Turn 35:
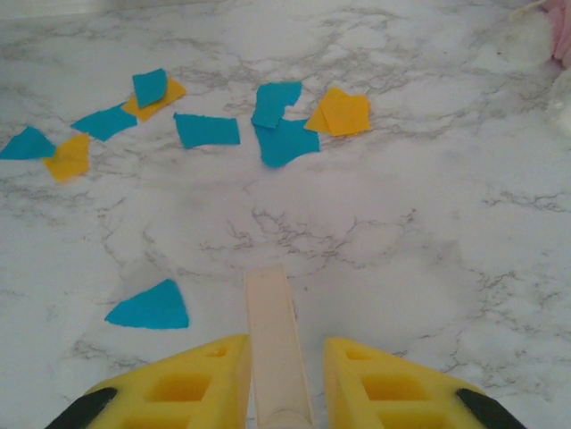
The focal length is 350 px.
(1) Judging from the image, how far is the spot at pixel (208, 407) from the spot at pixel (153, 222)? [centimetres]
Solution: Approx. 28.9 cm
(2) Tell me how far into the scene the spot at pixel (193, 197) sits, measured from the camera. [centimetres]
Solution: Approx. 33.5 cm
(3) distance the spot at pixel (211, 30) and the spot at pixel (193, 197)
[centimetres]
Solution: Approx. 24.7 cm
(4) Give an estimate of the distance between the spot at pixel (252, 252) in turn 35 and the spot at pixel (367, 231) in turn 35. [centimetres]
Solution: Approx. 10.3 cm
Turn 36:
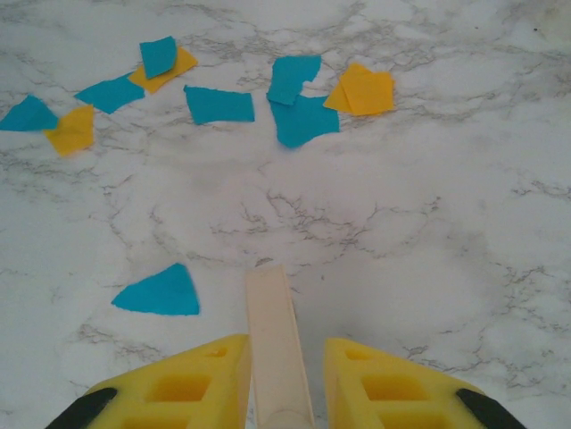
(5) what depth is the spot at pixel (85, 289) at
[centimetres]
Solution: Approx. 27.8 cm
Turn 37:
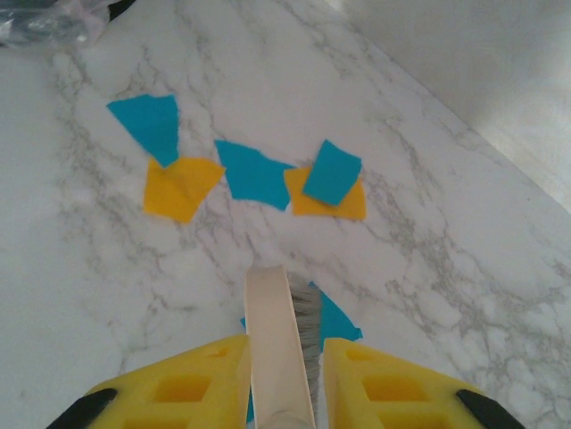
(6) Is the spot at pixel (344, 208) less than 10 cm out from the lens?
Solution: No
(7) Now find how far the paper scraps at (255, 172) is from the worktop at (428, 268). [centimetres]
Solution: Approx. 15.8 cm
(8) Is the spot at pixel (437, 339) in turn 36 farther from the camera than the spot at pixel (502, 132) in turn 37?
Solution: No
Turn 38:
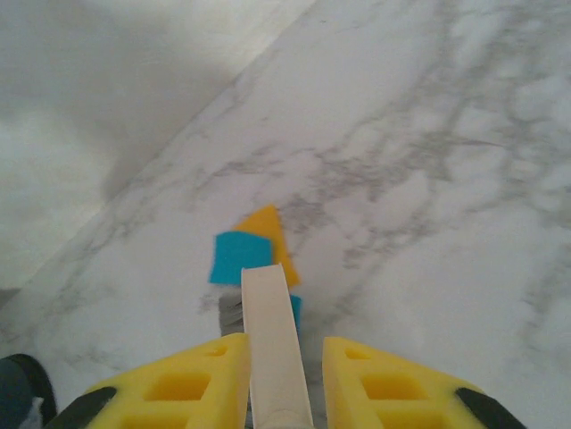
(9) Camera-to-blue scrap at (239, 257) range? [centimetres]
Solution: Approx. 24.6 cm
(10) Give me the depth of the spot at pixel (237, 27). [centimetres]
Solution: Approx. 27.5 cm
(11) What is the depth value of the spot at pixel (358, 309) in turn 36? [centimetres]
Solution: Approx. 26.4 cm
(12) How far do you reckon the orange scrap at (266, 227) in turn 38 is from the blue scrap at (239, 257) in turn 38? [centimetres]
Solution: Approx. 2.8 cm
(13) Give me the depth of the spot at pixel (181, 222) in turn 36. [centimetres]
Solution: Approx. 29.9 cm
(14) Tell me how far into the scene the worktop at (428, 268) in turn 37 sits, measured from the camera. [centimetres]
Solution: Approx. 28.3 cm
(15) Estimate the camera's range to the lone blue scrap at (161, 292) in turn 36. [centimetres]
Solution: Approx. 27.5 cm
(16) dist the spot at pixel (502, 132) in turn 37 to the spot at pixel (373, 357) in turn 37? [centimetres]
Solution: Approx. 34.5 cm
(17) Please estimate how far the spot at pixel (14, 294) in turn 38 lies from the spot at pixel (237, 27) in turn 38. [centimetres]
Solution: Approx. 41.3 cm
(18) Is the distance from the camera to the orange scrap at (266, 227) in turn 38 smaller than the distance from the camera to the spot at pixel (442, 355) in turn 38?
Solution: No
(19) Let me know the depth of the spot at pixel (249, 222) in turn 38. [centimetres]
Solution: Approx. 25.3 cm
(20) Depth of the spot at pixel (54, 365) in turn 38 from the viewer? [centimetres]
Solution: Approx. 33.7 cm
